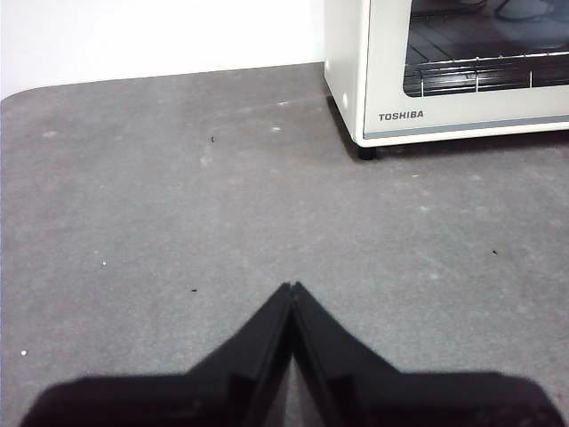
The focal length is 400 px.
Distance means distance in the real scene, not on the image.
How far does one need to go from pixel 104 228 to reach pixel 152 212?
0.041 m

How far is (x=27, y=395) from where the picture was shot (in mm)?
225

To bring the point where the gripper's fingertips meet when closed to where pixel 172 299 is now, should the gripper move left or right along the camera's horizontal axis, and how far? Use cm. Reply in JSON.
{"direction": "left", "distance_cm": 8.1}

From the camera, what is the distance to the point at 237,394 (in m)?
0.060

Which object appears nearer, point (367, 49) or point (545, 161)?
point (367, 49)

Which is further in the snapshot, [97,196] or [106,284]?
[97,196]

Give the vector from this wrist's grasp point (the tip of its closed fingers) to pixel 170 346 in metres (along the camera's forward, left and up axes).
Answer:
(0.114, 0.074, -0.054)

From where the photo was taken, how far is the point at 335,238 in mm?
320

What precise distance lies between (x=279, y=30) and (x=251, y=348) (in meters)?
0.669

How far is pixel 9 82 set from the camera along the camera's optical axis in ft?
2.173

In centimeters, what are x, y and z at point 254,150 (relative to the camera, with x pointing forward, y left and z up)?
(45.2, 4.1, 7.1)

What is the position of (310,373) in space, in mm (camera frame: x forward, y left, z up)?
(90, -4, -35)

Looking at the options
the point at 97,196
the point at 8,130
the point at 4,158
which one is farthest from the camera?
the point at 8,130

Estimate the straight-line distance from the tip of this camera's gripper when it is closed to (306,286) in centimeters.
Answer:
15.0

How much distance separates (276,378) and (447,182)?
0.326m

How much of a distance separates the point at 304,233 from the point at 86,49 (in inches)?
21.40

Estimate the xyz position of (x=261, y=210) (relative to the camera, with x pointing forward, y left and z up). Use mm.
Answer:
(358, 26, 3)

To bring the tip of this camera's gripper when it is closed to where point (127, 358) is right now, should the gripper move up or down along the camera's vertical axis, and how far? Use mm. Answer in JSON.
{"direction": "down", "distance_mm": 59}

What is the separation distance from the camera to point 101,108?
579 millimetres

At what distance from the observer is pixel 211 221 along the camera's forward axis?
0.349 meters

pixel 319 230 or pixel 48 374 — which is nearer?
pixel 48 374

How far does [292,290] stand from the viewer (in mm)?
125

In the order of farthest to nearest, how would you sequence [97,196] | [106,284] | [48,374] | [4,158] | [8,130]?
[8,130], [4,158], [97,196], [106,284], [48,374]

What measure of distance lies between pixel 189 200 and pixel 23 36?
1.591ft

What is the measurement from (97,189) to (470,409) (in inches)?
16.29

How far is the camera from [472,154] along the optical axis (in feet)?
1.363

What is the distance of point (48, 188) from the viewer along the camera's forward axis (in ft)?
1.334
